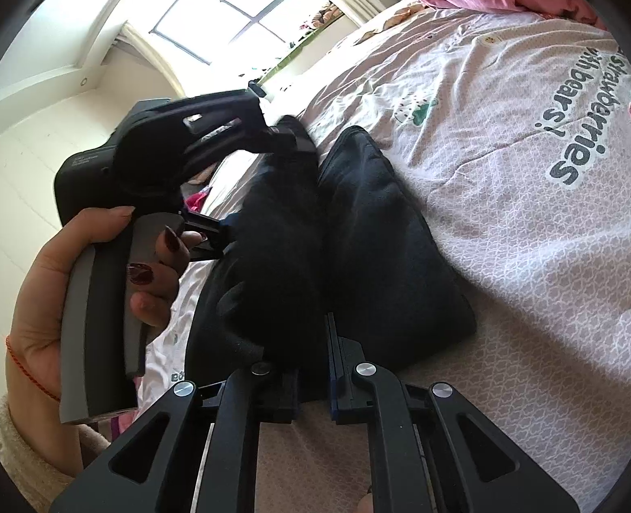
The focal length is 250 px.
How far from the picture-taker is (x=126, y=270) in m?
0.093

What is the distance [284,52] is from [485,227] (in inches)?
118.13

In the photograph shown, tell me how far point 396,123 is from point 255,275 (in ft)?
0.687

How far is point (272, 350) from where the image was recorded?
0.285 ft

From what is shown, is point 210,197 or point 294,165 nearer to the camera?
point 294,165

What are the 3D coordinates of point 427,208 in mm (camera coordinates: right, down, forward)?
(66, -28, 134)

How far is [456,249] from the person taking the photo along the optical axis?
0.327 feet

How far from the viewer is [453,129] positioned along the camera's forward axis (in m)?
0.152

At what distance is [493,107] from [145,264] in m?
0.246

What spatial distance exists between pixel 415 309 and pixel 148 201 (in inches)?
5.45

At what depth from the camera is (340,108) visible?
1.176ft

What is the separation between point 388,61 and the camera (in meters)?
0.324

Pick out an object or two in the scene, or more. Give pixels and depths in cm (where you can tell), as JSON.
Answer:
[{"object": "bright window", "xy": [234, 28]}, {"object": "sheet", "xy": [519, 235], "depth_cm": 8.3}, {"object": "garment", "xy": [377, 235], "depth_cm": 12.1}]

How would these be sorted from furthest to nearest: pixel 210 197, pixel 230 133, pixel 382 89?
pixel 210 197, pixel 382 89, pixel 230 133

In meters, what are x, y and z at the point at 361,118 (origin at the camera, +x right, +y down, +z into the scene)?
(0.059, -0.176, 0.280)

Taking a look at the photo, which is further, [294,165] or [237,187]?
[237,187]

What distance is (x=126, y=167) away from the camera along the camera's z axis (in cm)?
9.1

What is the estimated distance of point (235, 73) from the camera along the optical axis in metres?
2.205
